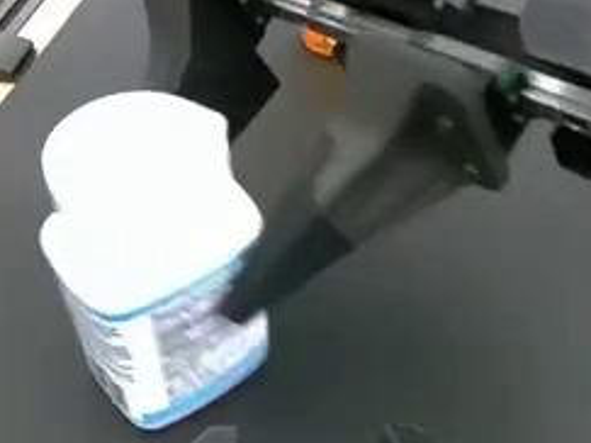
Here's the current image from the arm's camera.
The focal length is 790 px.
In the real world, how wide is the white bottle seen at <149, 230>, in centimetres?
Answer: roughly 5.0 centimetres
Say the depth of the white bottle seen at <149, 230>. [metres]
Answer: Roughly 0.182 metres from the viewpoint.
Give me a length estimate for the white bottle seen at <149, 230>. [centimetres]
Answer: About 8.8 centimetres.
